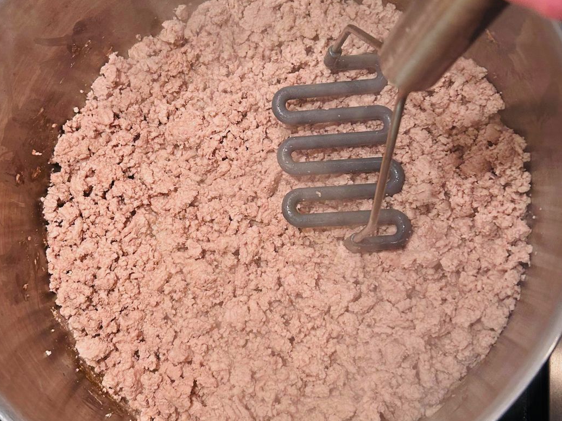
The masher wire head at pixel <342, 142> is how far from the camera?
37.3 centimeters
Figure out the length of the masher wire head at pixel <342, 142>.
10.5 centimeters
